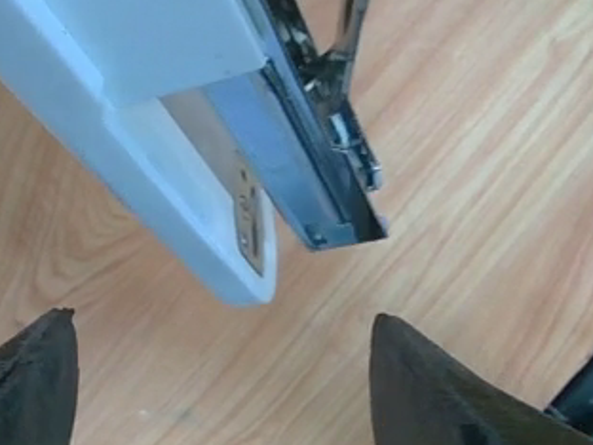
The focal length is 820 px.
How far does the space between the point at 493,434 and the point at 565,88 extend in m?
0.203

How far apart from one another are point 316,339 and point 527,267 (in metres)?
0.077

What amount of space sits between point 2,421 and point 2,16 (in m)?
0.047

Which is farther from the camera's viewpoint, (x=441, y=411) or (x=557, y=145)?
(x=557, y=145)

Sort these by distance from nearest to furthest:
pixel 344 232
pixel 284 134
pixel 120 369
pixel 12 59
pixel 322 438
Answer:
pixel 12 59 → pixel 284 134 → pixel 344 232 → pixel 120 369 → pixel 322 438

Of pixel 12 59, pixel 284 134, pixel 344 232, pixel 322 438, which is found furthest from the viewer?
pixel 322 438

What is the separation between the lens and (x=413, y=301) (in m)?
0.279

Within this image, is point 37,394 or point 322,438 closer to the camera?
point 37,394

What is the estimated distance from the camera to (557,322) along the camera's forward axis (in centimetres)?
29.5

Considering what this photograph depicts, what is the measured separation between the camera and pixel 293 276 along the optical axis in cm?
26.5

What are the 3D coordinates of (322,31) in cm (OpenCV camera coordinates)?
(0.7, -5.7, 24.7)

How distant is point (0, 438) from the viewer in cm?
9.2

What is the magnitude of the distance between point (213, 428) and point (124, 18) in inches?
8.22

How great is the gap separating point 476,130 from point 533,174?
0.086ft

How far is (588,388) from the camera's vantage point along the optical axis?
0.303 metres

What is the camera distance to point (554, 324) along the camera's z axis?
295 millimetres

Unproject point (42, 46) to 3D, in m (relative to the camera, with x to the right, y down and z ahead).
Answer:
(-0.026, -0.018, 0.081)

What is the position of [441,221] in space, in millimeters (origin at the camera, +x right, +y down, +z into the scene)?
(47, 0, 274)

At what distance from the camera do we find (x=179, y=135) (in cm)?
10.9

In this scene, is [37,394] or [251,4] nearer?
[251,4]

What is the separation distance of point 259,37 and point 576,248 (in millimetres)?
225

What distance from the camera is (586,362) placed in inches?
11.90

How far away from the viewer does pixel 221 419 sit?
0.890 ft
